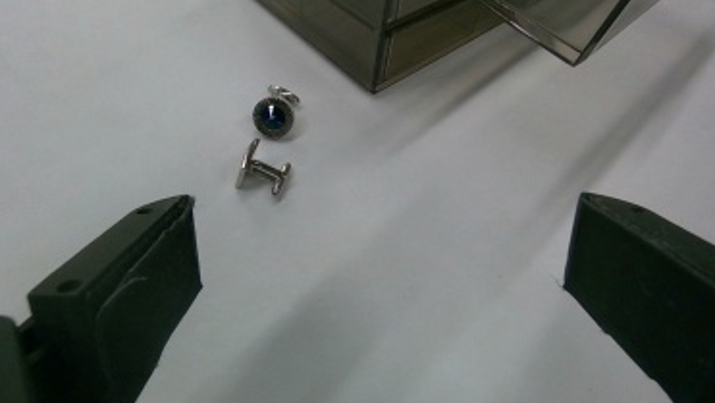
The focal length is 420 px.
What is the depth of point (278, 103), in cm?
18.3
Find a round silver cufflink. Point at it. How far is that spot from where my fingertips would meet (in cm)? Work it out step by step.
Where the fingertips would meet: pixel (377, 213), depth ≈ 11.4 cm
Round silver cufflink: pixel (274, 114), depth ≈ 18.3 cm
Forward = object depth - fingertip depth = 18.3 - 11.4 = 6.9 cm
Right of the fingertips ≈ -3.9 cm
Down from the fingertips ≈ -3.8 cm
Straight-line distance = sqrt(forward^2 + right^2 + down^2) = sqrt(6.9^2 + (-3.9)^2 + (-3.8)^2) = 8.8 cm
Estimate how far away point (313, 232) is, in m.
0.166
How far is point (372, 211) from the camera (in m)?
0.173
